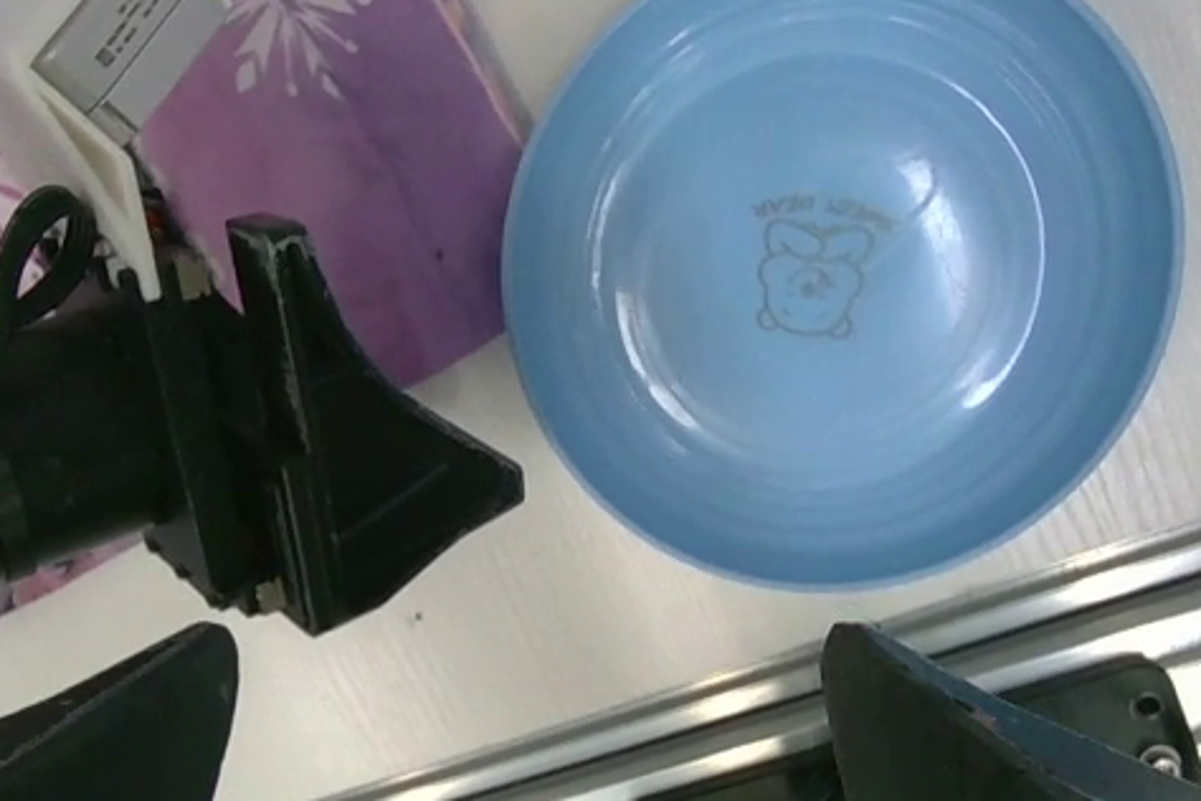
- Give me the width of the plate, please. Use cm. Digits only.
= 19.8
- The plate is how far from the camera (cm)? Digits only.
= 31.5
